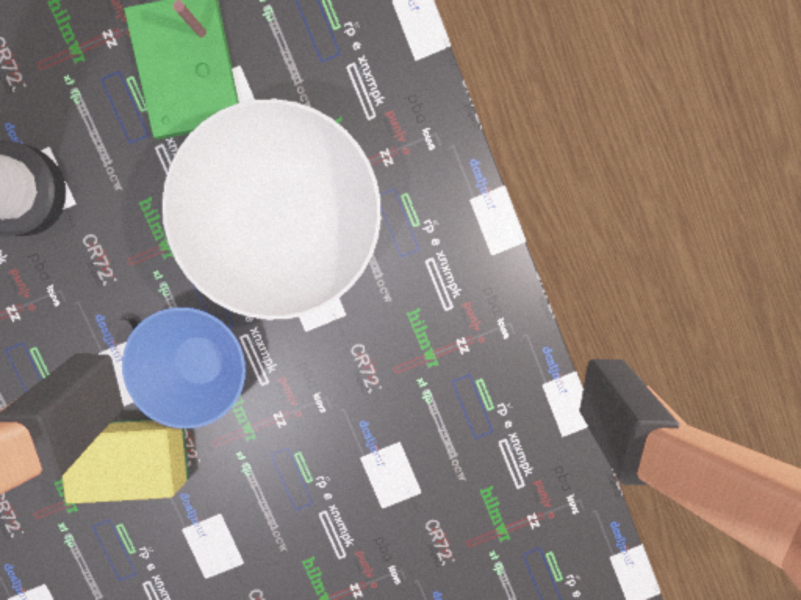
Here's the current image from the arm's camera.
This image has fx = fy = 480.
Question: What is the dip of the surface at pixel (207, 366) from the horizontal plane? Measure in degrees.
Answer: 0

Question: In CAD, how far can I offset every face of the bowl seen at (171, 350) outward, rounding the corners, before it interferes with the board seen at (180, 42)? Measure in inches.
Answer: 6.6

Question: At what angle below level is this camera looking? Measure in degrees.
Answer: 85

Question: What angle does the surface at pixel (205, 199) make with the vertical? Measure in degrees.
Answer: 41

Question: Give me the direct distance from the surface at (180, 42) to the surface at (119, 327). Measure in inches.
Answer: 11.1

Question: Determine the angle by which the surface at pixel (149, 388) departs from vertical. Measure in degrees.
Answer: 41

